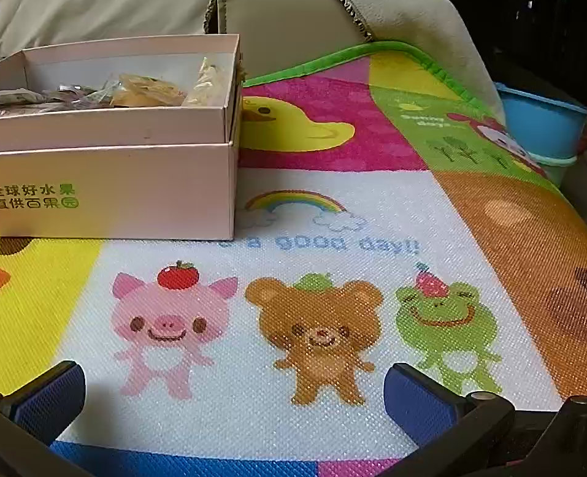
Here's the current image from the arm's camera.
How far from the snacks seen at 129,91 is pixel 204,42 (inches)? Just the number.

3.5

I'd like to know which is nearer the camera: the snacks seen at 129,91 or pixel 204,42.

snacks seen at 129,91

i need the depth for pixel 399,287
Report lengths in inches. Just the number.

7.9

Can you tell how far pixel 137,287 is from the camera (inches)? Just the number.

7.4

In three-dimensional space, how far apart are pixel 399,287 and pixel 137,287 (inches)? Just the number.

4.6

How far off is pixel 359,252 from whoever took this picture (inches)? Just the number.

8.7

